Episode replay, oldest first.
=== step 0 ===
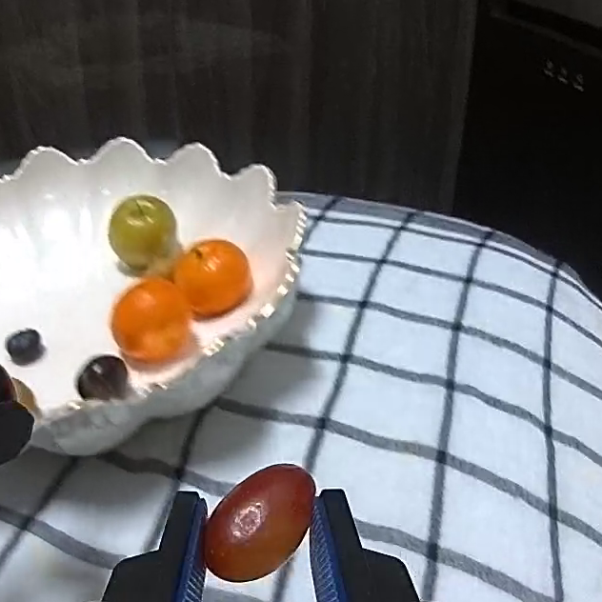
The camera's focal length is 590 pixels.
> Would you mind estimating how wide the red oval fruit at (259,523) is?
around 0.7in
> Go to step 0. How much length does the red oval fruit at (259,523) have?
around 1.1in
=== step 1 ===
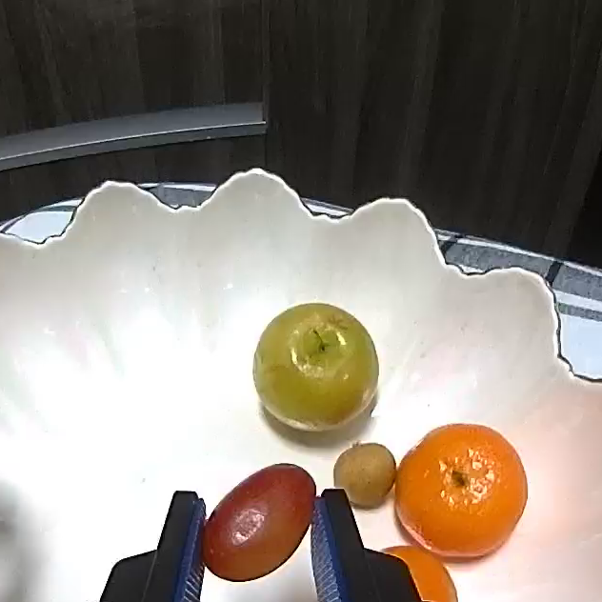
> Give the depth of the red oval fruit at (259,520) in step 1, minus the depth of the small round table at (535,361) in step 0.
-8.0in
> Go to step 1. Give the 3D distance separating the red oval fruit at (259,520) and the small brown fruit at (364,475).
around 3.7in
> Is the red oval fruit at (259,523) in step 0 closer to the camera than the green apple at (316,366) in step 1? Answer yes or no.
yes
